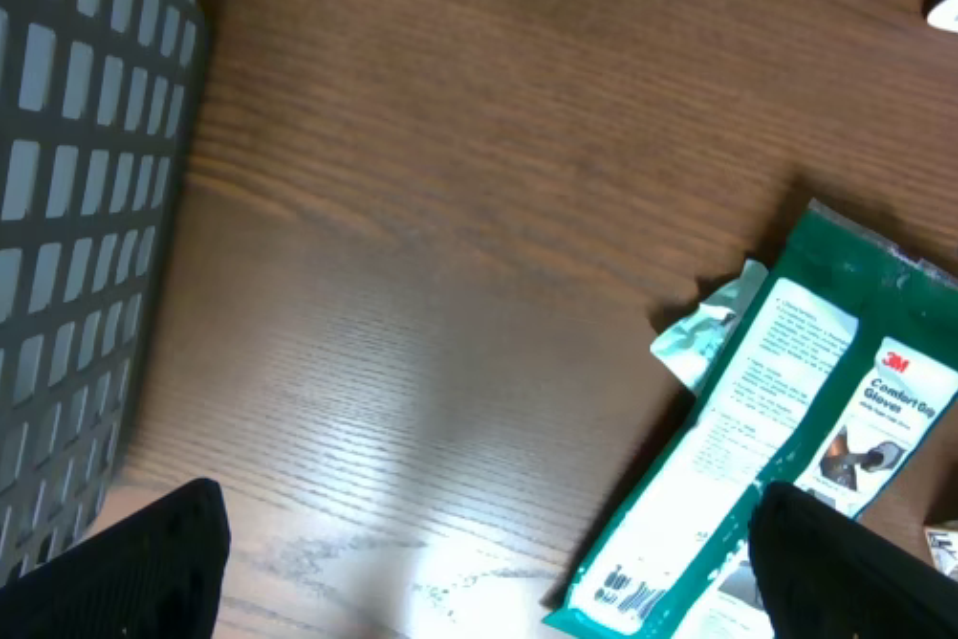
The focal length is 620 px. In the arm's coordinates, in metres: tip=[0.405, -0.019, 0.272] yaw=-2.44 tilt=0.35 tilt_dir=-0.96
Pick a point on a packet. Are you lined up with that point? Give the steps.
Packet: pixel (865, 339)
Spot straight below the gripper: (464, 299)
Offset right in the picture ~ 0.220 m
Offset up in the picture ~ -0.014 m
Picture right, in the arm's axes = (cos(yaw), sin(yaw)) = (cos(-2.44), sin(-2.44)) = (-0.764, -0.645)
Picture up, in the arm's axes = (-sin(yaw), cos(yaw)) = (0.645, -0.764)
Move = offset right * picture right + offset up * picture up = 0.220 * (-0.764, -0.645) + (-0.014) * (0.645, -0.764) = (-0.177, -0.131) m
New position = tip + move = (0.405, -0.019) + (-0.177, -0.131) = (0.228, -0.150) m
Distance to move = sqrt((-0.177)**2 + (-0.131)**2) = 0.220 m
Lined up (within 0.02 m)? 0.220 >= 0.02, so no
